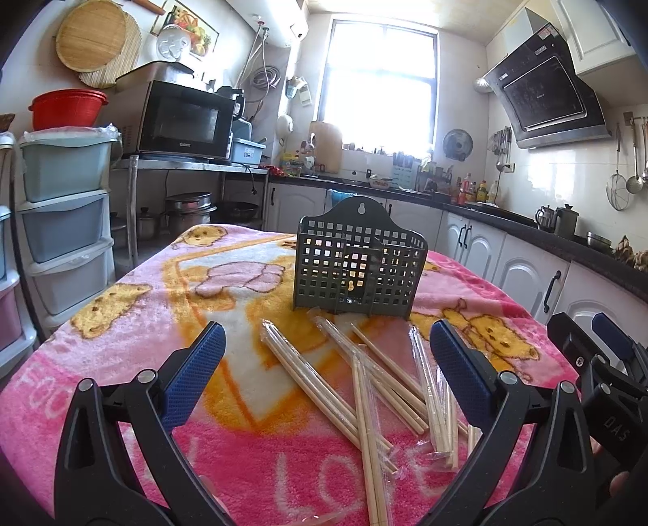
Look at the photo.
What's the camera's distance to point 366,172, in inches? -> 83.6 in or so.
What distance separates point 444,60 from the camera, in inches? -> Looks like 66.7 in.
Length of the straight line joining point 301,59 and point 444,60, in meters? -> Looks like 1.441 m.
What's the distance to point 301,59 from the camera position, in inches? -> Approximately 74.2 in.
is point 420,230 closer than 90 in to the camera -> yes
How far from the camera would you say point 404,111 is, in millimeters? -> Around 2004 mm.
